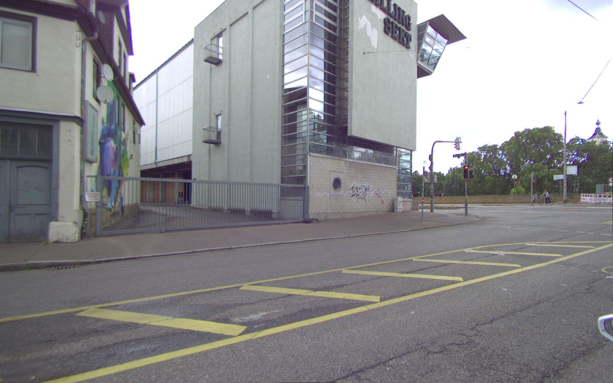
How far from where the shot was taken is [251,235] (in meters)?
11.2

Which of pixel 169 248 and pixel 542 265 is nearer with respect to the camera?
pixel 542 265

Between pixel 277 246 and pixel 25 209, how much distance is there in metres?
7.45

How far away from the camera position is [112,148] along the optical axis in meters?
15.2

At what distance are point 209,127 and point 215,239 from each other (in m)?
17.3

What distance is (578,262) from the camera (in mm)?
6703

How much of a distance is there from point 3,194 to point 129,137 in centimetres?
1225

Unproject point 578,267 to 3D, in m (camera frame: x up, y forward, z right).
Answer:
(-1.42, 6.34, 5.45)

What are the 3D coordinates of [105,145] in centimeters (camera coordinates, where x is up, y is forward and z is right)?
(205, 1375, -888)

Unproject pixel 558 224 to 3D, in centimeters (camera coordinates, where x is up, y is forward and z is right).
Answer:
(-125, 1328, 1055)

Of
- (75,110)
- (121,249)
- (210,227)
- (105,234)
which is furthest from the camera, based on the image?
(210,227)

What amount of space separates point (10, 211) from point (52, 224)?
3.85 feet

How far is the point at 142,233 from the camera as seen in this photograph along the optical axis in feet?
36.5

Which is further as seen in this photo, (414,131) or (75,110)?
(414,131)

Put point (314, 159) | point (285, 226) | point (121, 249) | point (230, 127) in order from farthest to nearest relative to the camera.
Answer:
point (230, 127), point (314, 159), point (285, 226), point (121, 249)

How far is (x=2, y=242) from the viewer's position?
8666 millimetres

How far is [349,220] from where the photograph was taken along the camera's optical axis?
16552 mm

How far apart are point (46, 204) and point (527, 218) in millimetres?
20582

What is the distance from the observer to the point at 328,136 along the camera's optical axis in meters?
20.0

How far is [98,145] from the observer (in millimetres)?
12564

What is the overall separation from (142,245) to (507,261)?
9314mm

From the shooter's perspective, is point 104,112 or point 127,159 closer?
point 104,112

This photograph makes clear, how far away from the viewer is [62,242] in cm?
904
